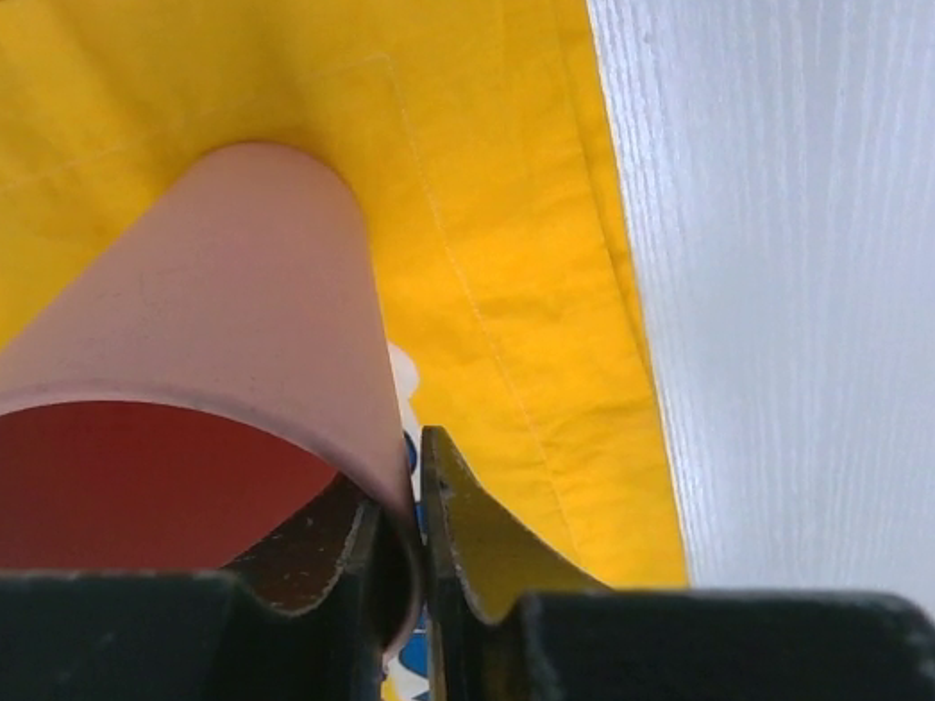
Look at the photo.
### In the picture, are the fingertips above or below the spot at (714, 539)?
above

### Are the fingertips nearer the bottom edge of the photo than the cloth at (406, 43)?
yes

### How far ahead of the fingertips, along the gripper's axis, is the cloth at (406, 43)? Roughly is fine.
about 10 centimeters

